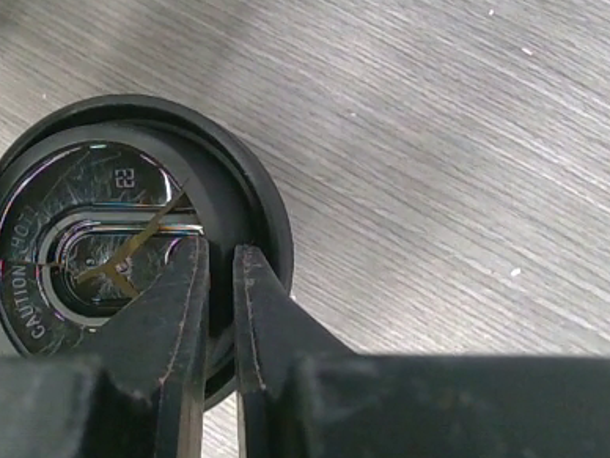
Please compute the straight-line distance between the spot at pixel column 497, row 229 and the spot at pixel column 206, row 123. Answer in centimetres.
The distance is about 15.4 cm.
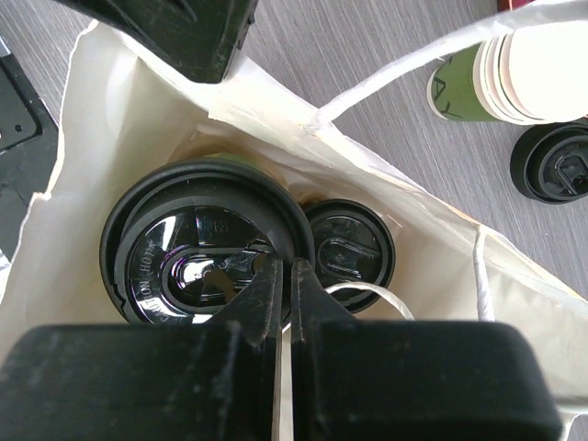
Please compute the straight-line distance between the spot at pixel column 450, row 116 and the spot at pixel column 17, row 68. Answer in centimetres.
The distance is about 40.8 cm.
